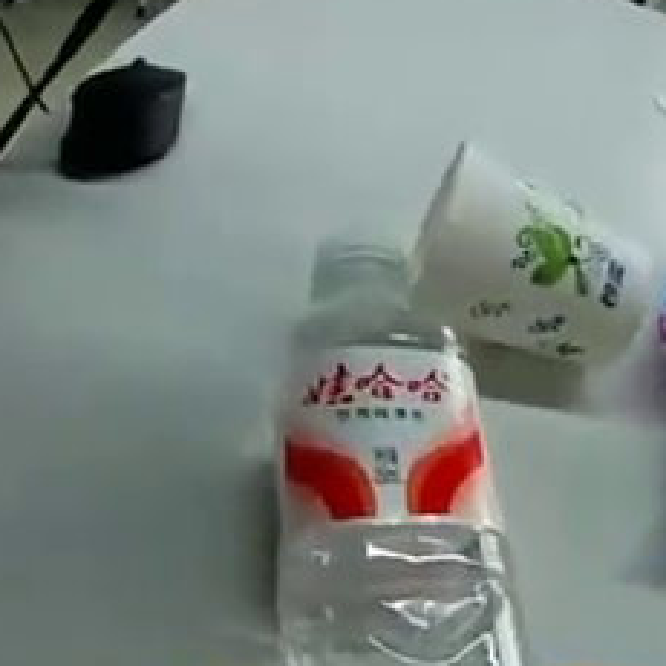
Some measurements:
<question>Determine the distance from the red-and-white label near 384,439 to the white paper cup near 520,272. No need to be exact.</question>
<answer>0.09 m.</answer>
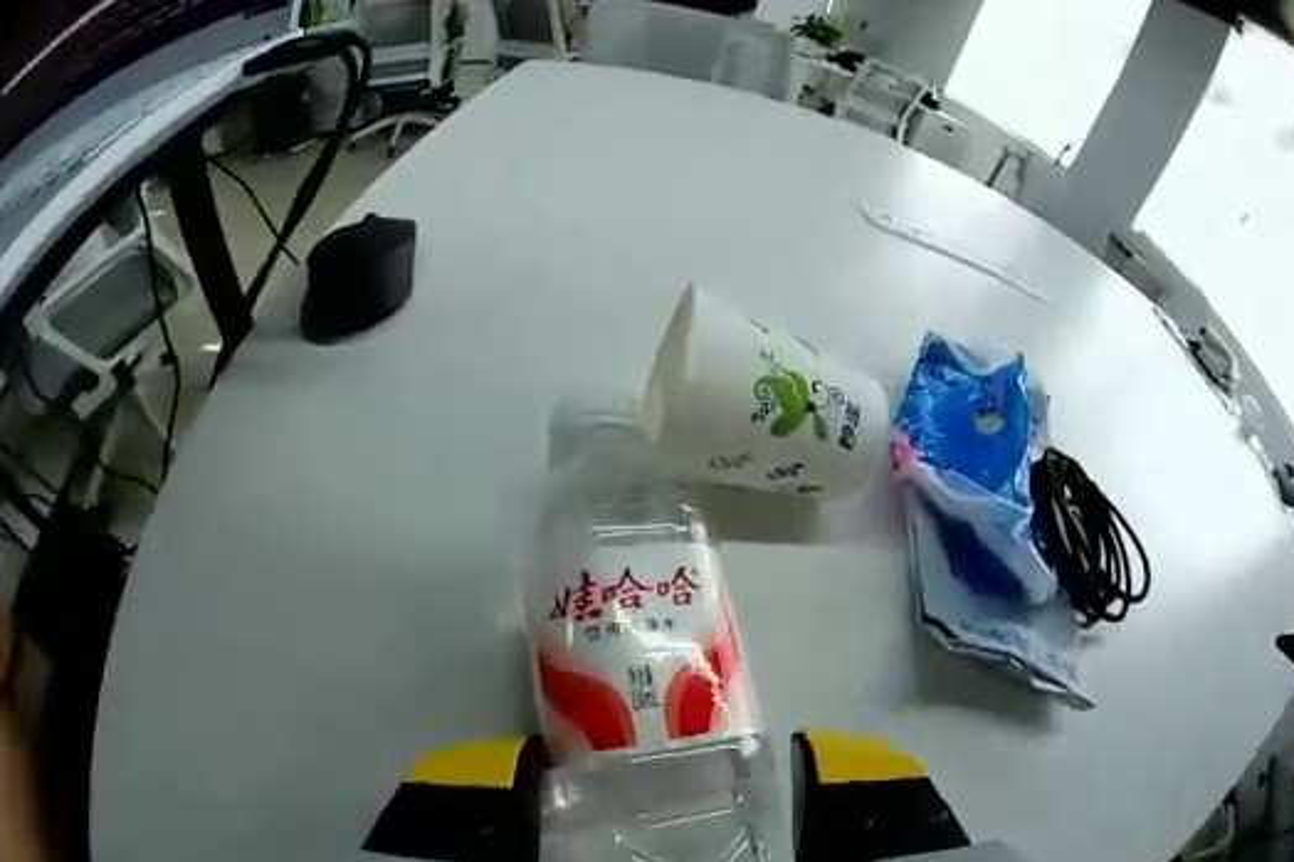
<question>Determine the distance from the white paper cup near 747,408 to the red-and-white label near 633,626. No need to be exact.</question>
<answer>0.08 m.</answer>
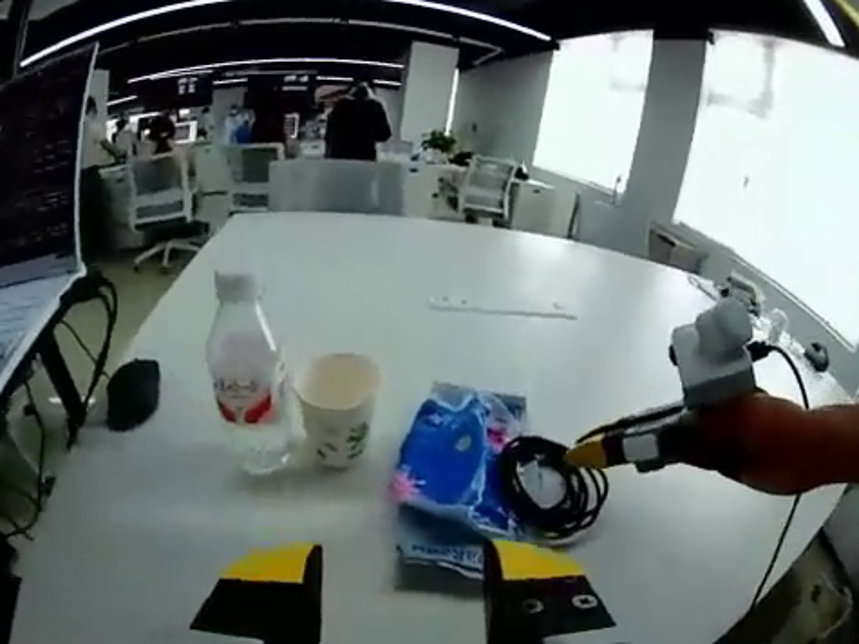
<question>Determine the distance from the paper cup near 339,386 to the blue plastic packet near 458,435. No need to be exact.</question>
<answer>0.11 m.</answer>
